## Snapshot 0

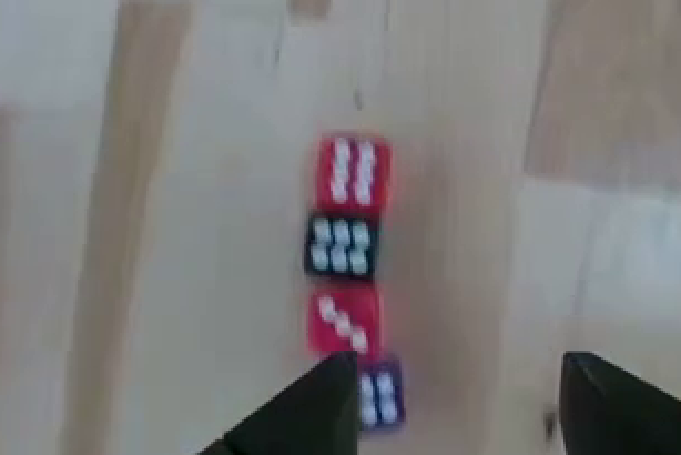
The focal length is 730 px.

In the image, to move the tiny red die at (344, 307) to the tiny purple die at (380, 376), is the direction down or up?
down
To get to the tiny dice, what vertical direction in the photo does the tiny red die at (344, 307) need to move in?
up
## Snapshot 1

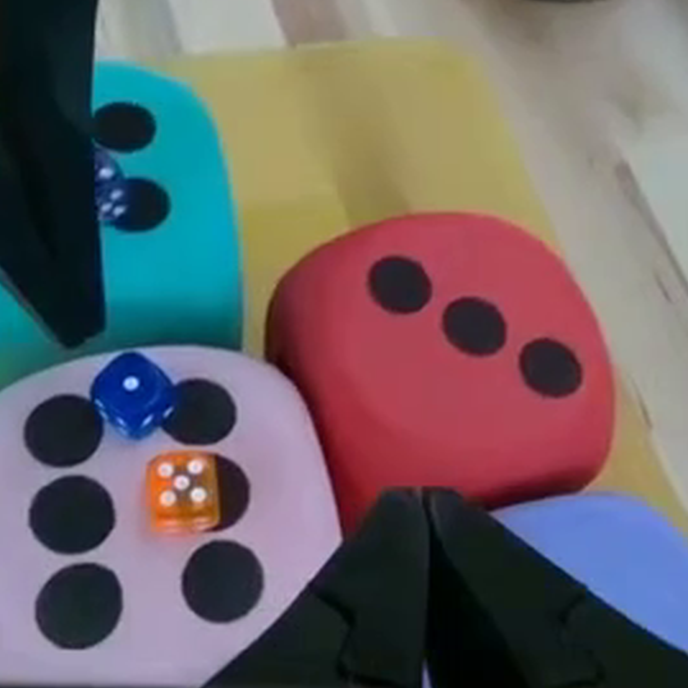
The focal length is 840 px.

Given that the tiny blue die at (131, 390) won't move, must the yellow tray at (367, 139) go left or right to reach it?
left
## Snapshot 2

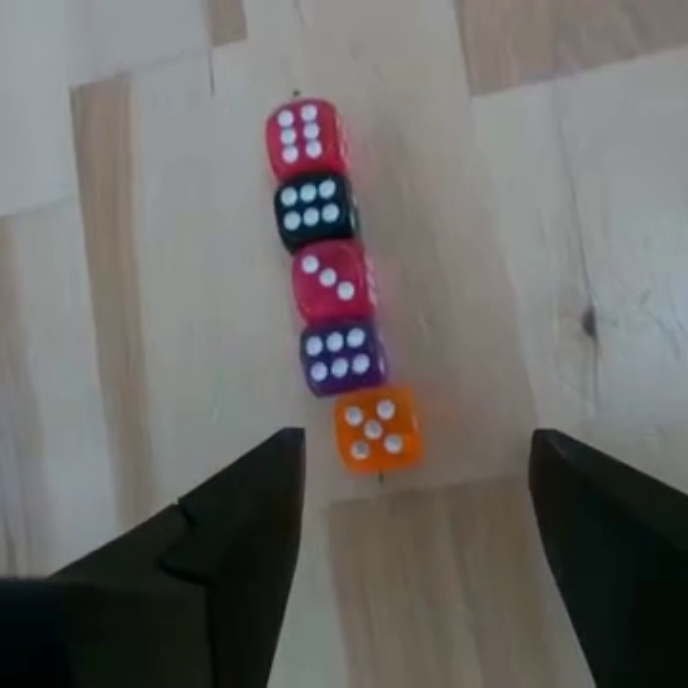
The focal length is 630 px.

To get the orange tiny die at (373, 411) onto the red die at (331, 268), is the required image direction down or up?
up
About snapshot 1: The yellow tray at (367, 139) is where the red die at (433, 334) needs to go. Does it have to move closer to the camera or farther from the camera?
farther
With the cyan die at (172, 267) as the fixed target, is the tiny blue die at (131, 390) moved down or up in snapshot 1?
up
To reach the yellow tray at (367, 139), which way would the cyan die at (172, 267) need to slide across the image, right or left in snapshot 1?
right
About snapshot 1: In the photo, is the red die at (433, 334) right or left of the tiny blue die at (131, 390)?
right
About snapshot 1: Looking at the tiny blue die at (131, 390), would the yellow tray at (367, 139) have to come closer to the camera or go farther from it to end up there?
closer
